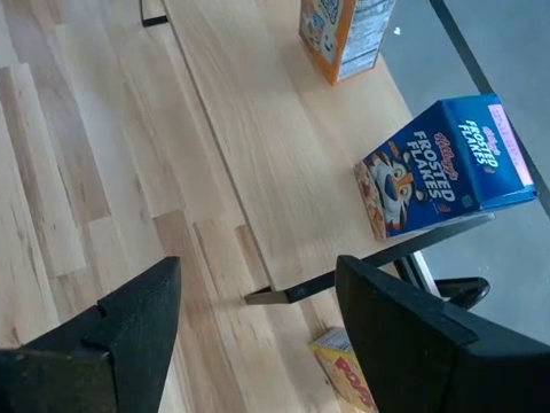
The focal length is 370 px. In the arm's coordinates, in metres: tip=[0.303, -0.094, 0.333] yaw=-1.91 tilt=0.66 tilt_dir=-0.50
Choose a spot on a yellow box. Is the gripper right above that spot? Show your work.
Yellow box: at (331, 348)
Spot straight below the gripper: (199, 306)
Offset right in the image ≈ 0.135 m
Offset up in the image ≈ -0.044 m
Image right, in the arm's axes = (cos(yaw), sin(yaw)) = (cos(-1.91), sin(-1.91)) = (-0.333, -0.943)
Image up, in the arm's axes = (-sin(yaw), cos(yaw)) = (0.943, -0.333)
Move = offset right × image right + offset up × image up = 0.135 × (-0.333, -0.943) + (-0.044) × (0.943, -0.333) = (-0.086, -0.113) m
Target = tip + move = (0.303, -0.094) + (-0.086, -0.113) = (0.217, -0.207) m
Distance to move = √((-0.086)² + (-0.113)²) = 0.142 m
Lined up (within 0.02 m)? 0.142 ≥ 0.02, so no
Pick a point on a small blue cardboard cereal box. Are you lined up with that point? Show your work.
Small blue cardboard cereal box: at (444, 173)
Spot straight below the gripper: (199, 306)
Offset right in the image ≈ 0.143 m
Offset up in the image ≈ 0.076 m
Image right, in the arm's axes = (cos(yaw), sin(yaw)) = (cos(-1.91), sin(-1.91)) = (-0.333, -0.943)
Image up, in the arm's axes = (-sin(yaw), cos(yaw)) = (0.943, -0.333)
Move = offset right × image right + offset up × image up = 0.143 × (-0.333, -0.943) + 0.076 × (0.943, -0.333) = (0.024, -0.160) m
Target = tip + move = (0.303, -0.094) + (0.024, -0.160) = (0.327, -0.254) m
Distance to move = √(0.024² + (-0.160)²) = 0.162 m
Lined up (within 0.02 m)? 0.162 ≥ 0.02, so no
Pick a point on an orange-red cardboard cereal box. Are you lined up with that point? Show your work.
Orange-red cardboard cereal box: at (342, 24)
Spot straight below the gripper: (199, 306)
Offset right in the image ≈ 0.096 m
Offset up in the image ≈ 0.210 m
Image right, in the arm's axes = (cos(yaw), sin(yaw)) = (cos(-1.91), sin(-1.91)) = (-0.333, -0.943)
Image up, in the arm's axes = (-sin(yaw), cos(yaw)) = (0.943, -0.333)
Move = offset right × image right + offset up × image up = 0.096 × (-0.333, -0.943) + 0.210 × (0.943, -0.333) = (0.166, -0.160) m
Target = tip + move = (0.303, -0.094) + (0.166, -0.160) = (0.469, -0.254) m
Distance to move = √(0.166² + (-0.160)²) = 0.231 m
Lined up (within 0.02 m)? 0.231 ≥ 0.02, so no
